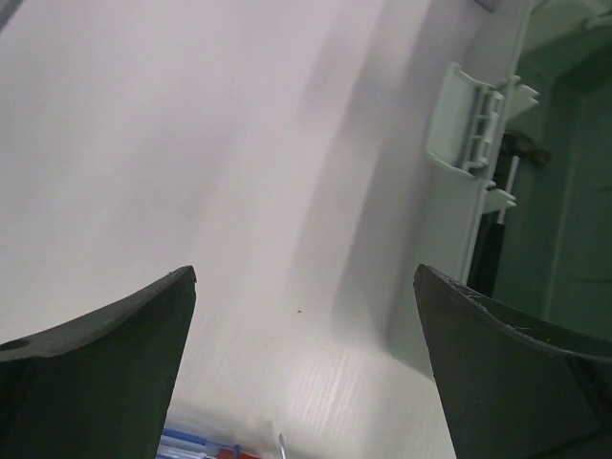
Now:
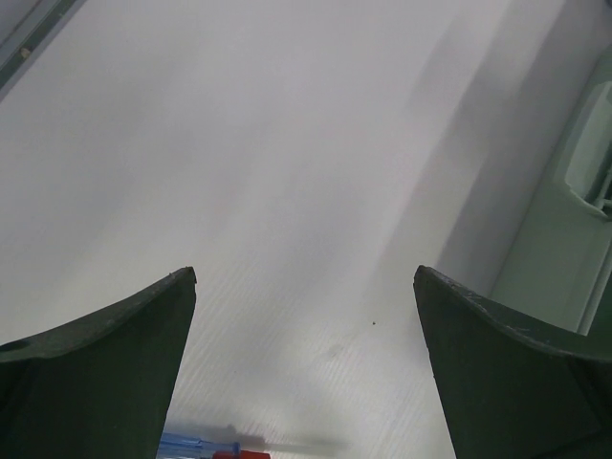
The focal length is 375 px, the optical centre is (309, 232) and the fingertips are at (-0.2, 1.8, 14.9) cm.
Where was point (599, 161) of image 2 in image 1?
[460, 130]
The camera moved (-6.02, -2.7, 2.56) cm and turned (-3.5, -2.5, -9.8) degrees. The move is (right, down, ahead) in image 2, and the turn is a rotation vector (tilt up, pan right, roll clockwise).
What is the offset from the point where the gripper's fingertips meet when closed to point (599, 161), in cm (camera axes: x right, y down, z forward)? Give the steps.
Match in image 1: (460, 130)
Lens distortion: small
Corrected for the turn = (460, 130) rotated by (3.5, 2.5, 9.8) degrees = (500, 133)
Parallax in x = 500 - 599 = -99 px
Pixels from centre = 500 - 309 = 191 px
Depth = (focal length * move right - pixels from centre * move ahead) / parallax = (375 * (-6.02) - 191 * 2.56) / (-99) = (-2257.5 - 488.96) / (-99) = -2746.46 / (-99) = 27.7 cm
Right of the camera: about 21.7 cm
Down from the camera: about -5.4 cm
Offset = (right, down, depth) - fingertips = (21.7, -5.4, 27.7) - (-0.2, 1.8, 14.9) = (21.9, -7.2, 12.8) cm
Between the fingers? no
